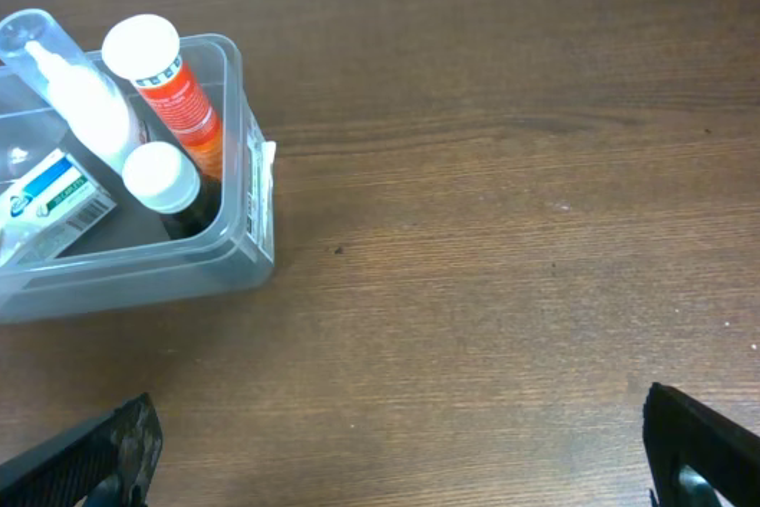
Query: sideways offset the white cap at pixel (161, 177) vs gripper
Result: Approximately 10.5 centimeters to the left.
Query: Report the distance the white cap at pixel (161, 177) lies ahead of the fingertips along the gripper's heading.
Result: Approx. 14.0 centimeters.
